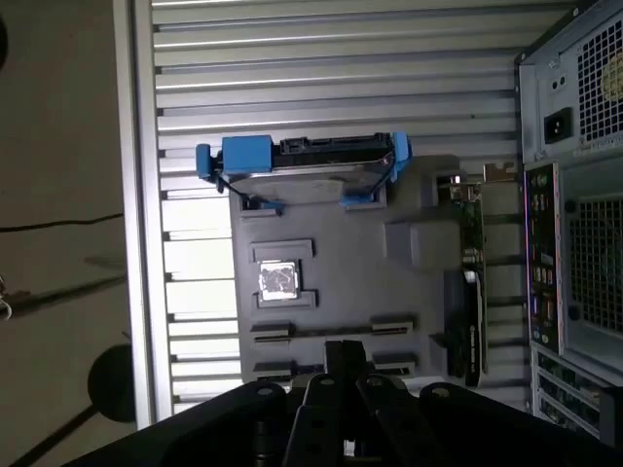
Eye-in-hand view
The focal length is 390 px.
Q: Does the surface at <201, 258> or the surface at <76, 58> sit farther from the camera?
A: the surface at <76, 58>
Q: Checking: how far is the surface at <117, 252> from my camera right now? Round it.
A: 118 centimeters
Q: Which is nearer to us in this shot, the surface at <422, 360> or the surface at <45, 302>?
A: the surface at <422, 360>
